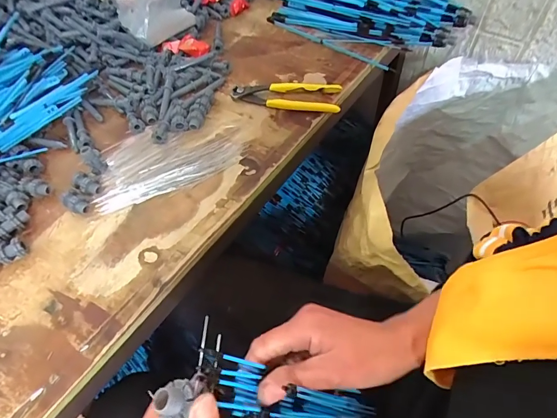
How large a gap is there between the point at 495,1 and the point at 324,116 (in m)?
0.362

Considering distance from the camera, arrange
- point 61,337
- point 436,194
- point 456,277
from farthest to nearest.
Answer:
point 436,194, point 61,337, point 456,277

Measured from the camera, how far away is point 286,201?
0.935 meters

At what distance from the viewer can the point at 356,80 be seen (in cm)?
58.1

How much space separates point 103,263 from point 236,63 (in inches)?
15.43

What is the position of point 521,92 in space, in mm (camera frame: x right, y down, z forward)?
(442, -212, 664)

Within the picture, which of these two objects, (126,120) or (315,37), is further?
(315,37)

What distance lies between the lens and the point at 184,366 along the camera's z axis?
875 mm

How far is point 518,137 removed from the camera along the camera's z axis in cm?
71.6

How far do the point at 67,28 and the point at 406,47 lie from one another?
0.584 meters

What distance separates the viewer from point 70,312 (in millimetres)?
394

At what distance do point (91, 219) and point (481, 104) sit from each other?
0.711m

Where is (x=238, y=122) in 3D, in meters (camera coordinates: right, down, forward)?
(-0.060, -0.130, 0.547)

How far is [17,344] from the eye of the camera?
0.378 m

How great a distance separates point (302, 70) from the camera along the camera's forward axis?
0.612 m

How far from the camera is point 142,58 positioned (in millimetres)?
619

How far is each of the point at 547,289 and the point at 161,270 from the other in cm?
35.5

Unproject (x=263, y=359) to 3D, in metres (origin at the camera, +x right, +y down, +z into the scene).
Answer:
(-0.012, 0.114, 0.276)

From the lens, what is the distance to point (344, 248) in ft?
1.953

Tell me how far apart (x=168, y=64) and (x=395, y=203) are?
68.1 centimetres

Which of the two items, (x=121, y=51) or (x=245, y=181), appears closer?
(x=245, y=181)

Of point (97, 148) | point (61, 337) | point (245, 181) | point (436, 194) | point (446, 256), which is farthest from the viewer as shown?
point (446, 256)

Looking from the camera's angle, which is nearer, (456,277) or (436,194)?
(456,277)
